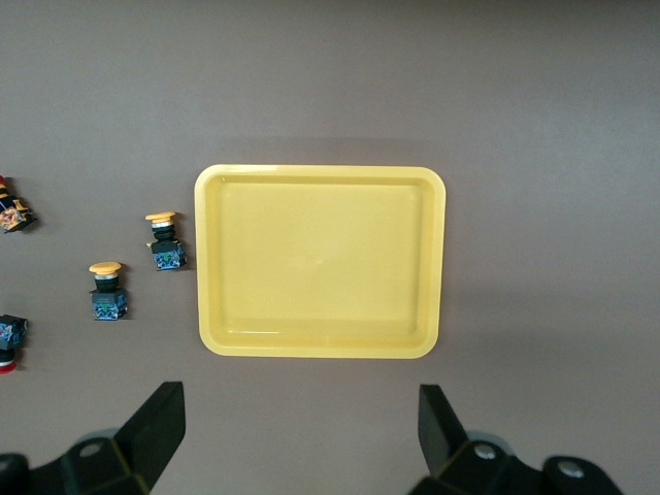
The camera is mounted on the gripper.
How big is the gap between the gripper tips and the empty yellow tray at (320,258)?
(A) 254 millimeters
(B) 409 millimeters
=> B
